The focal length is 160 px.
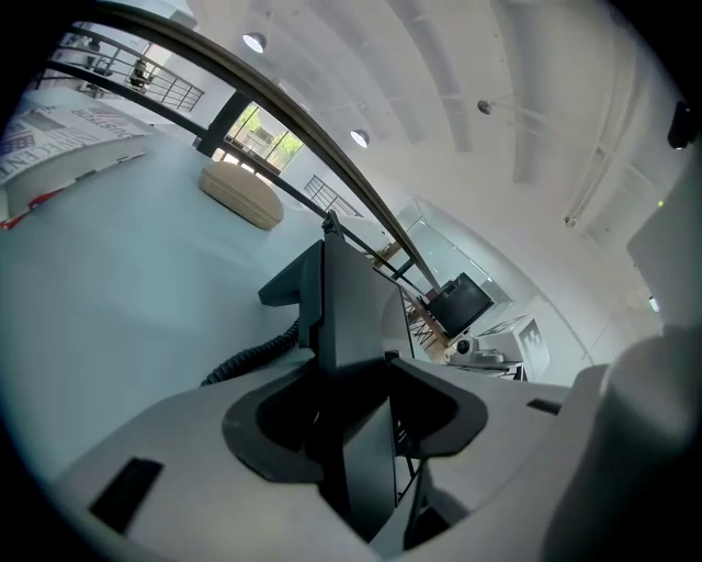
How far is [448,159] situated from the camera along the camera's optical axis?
10.214ft

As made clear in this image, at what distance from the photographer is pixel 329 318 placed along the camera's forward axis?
0.316 ft

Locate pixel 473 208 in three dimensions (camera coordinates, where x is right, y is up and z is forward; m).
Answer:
(2.337, 1.400, 2.639)

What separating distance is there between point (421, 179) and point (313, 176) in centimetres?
434.0

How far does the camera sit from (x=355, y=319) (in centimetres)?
10.5

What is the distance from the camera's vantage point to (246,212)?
0.231 metres

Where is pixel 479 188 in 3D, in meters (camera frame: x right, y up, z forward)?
(2.557, 1.850, 2.586)

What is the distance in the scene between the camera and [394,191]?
404.5 cm

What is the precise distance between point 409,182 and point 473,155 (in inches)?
65.66

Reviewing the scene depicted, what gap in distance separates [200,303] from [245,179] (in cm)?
22.0

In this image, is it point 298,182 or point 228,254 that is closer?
point 228,254

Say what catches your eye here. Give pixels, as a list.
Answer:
- coiled cord (247, 357)

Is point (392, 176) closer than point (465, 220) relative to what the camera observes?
No

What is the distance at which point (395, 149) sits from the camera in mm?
4156

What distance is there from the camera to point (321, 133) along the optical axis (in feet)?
1.461

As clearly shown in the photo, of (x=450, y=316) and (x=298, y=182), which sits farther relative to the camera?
(x=298, y=182)

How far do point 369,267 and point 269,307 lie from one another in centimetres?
11.6

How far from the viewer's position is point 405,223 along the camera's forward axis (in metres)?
5.061
